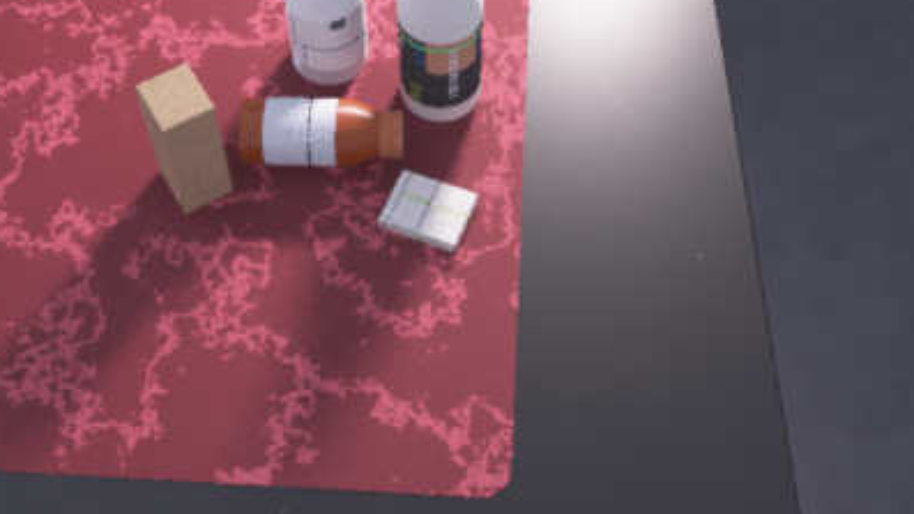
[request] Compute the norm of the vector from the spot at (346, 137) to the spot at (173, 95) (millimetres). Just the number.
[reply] 113
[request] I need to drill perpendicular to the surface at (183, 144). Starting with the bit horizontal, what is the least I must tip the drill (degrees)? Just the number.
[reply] 0
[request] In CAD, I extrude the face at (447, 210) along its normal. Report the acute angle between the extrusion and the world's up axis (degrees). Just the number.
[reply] 0
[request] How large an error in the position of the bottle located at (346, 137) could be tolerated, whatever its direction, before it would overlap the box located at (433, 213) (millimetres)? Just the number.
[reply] 8
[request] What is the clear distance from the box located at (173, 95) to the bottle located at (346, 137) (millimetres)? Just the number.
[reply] 11
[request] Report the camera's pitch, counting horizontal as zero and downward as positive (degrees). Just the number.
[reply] 60
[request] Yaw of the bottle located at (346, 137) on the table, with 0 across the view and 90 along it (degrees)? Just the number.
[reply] 2
